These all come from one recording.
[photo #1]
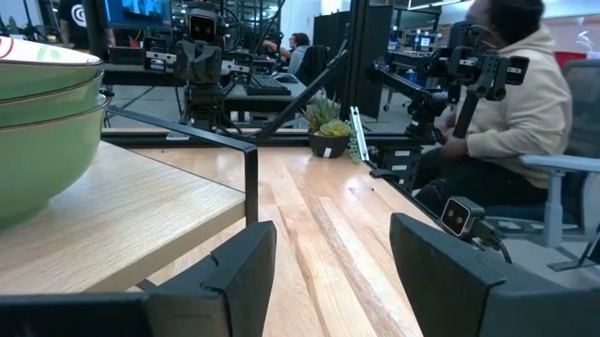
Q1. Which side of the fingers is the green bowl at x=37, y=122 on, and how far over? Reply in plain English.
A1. The side-to-side move that centers the gripper on the green bowl at x=37, y=122 is 11.2cm to the left.

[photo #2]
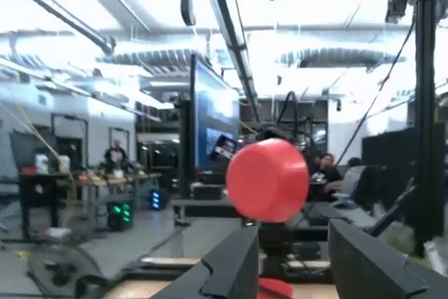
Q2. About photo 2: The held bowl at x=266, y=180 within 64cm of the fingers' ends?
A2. Yes

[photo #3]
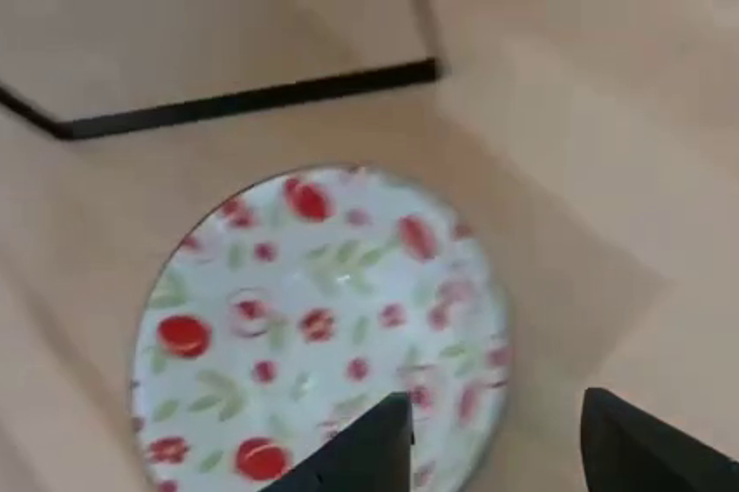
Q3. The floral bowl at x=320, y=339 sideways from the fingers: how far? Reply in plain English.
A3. Lining my fingers up with the floral bowl at x=320, y=339 takes a sideways move of 5.4cm to the left.

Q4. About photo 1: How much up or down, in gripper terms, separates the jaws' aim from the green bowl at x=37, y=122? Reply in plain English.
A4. Relative to where the jaws point in the wrist view, the green bowl at x=37, y=122 is 3.4cm up.

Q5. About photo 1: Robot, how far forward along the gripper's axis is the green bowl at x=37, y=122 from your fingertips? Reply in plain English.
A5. For the fingertips to be even with the green bowl at x=37, y=122, the arm must advance 1.8cm.

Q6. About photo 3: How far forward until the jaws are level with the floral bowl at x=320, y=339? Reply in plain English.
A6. Counting only the direction the gripper points, the floral bowl at x=320, y=339 is ahead of the jaw tips by 9.9cm.

